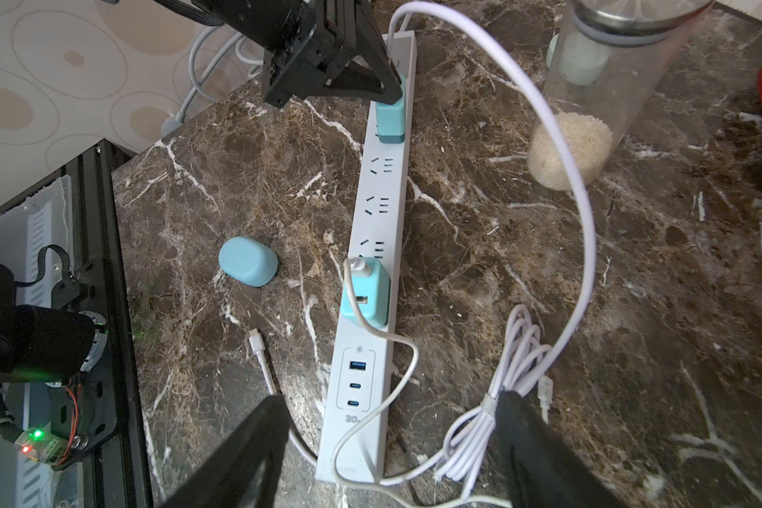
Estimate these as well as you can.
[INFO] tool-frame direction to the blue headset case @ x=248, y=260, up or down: down
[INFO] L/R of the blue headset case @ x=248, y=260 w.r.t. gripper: left
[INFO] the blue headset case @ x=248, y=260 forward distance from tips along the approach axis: 7.5 inches
